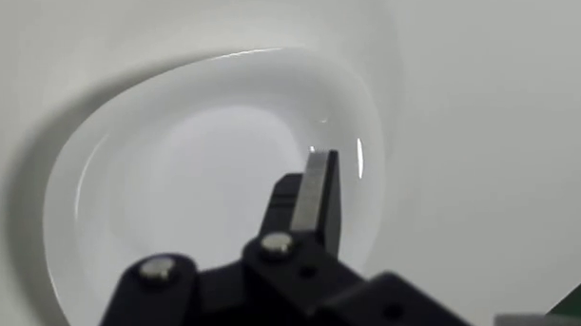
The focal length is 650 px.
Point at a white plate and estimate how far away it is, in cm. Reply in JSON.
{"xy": [172, 163], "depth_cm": 39.7}
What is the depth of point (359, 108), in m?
0.423
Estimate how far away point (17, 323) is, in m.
0.382
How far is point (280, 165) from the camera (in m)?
0.443
